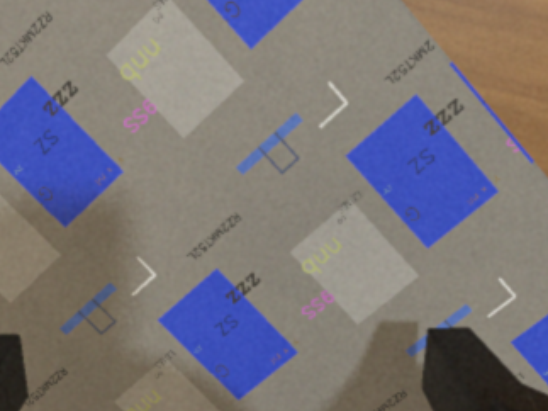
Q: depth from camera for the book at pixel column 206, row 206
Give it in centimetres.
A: I'd say 14.8 cm.
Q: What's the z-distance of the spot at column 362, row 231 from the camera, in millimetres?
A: About 147 mm from the camera.
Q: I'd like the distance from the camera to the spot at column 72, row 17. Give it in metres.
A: The camera is 0.139 m from the spot at column 72, row 17.
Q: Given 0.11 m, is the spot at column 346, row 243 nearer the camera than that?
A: no
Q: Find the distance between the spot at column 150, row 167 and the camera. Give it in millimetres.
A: Close to 146 mm.
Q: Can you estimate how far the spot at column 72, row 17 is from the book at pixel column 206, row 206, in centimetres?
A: roughly 5.4 cm
